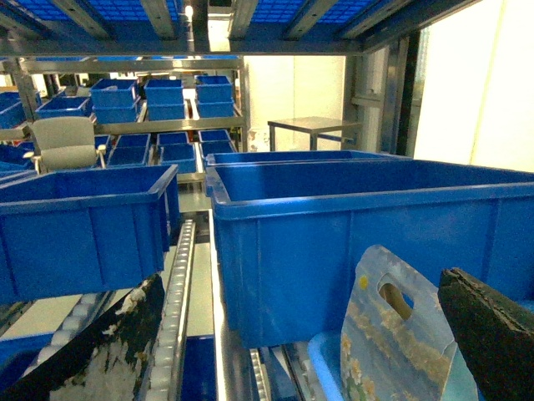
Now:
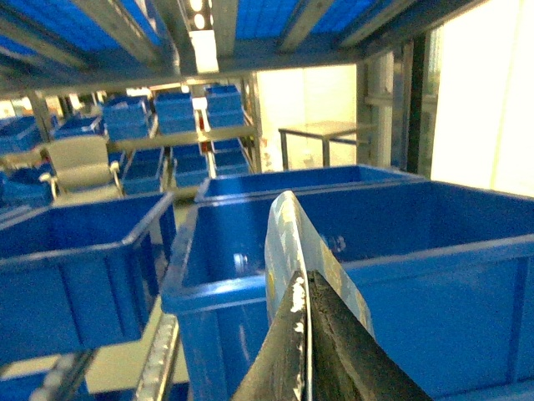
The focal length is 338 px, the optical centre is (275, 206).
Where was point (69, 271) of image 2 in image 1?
[97, 214]
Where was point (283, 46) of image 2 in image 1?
[291, 32]
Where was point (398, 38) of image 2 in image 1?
[396, 32]
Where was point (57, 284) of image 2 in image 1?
[86, 226]
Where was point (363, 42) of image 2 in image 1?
[363, 34]
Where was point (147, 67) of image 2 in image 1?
[163, 41]
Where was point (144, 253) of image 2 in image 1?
[160, 209]
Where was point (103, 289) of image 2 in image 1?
[127, 233]
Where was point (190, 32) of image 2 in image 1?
[209, 10]
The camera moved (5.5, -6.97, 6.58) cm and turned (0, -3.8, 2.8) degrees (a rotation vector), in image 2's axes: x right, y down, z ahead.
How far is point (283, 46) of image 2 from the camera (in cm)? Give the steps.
Match in image 1: (291, 32)
Lens distortion: small
With the camera's turn undone = (291, 32) rotated by (0, 3.8, -2.8) degrees = (305, 30)
Shift in x = 305 - 283 = 22 px
Pixels from centre = 305 - 275 = 30 px
Depth = (focal length * move right - pixels from centre * move ahead) / shift = (338 * 5.5 - 30 * 6.58) / 22 = (1859 - 197.4) / 22 = 1661.6 / 22 = 75.5 cm
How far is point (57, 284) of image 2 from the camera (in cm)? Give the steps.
Match in image 1: (86, 226)
Lens distortion: small
With the camera's turn undone = (86, 226) rotated by (0, 3.8, -2.8) degrees = (116, 234)
Shift in x = 116 - 57 = 59 px
Pixels from centre = 116 - 275 = -159 px
Depth = (focal length * move right - pixels from centre * move ahead) / shift = (338 * 5.5 - (-159) * 6.58) / 59 = (1859 - (-1046.22)) / 59 = 2905.22 / 59 = 49.2 cm
